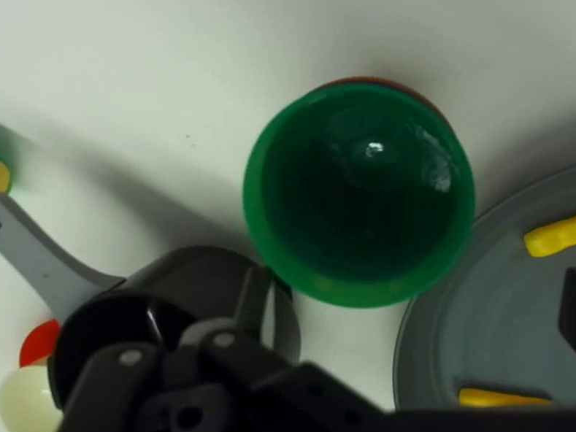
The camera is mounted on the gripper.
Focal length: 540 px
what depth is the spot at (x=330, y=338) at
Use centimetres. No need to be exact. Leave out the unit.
33

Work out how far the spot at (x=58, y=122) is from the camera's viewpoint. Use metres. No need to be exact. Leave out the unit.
0.32

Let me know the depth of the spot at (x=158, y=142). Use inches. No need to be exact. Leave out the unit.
12

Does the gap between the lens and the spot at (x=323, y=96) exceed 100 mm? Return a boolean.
True

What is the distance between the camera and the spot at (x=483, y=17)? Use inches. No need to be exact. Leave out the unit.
10

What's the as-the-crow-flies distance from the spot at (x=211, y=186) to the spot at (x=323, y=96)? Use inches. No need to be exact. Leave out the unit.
5

